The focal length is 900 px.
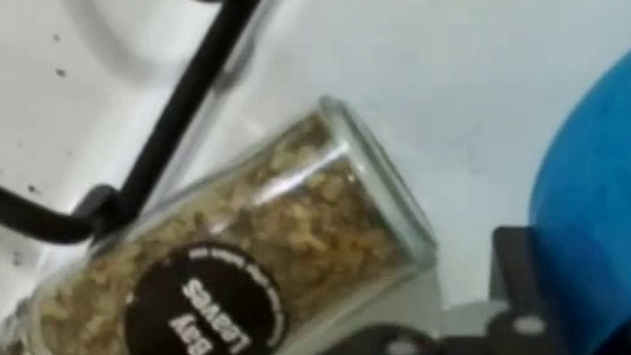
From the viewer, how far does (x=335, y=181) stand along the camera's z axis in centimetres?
17.5

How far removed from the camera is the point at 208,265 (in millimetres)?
175

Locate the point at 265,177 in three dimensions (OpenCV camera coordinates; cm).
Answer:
(-1.0, 0.0, 17.9)

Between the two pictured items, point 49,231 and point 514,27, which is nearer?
point 49,231

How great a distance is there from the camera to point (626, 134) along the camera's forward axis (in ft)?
0.446

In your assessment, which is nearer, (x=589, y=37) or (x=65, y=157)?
(x=589, y=37)

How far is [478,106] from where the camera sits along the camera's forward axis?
0.694ft

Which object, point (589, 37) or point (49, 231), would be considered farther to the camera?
point (589, 37)

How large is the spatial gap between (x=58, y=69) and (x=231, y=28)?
51mm

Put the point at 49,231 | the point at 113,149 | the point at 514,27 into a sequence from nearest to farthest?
the point at 49,231
the point at 514,27
the point at 113,149

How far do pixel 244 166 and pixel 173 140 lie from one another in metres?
0.031

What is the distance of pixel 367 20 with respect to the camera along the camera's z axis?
204 millimetres

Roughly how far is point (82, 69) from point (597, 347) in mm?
147

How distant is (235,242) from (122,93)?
7.0 cm

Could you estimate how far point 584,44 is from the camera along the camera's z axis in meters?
0.209

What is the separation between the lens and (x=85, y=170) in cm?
23.3

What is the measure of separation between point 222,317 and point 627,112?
85 mm

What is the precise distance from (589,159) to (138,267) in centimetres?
8.9

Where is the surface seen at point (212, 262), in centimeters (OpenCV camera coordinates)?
(-2.0, 1.6, 17.5)

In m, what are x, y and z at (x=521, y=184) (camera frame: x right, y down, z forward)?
(0.051, 0.002, 0.218)

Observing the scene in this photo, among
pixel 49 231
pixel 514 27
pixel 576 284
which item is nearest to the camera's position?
pixel 576 284

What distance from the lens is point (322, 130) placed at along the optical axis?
0.181 m

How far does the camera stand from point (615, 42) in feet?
0.686
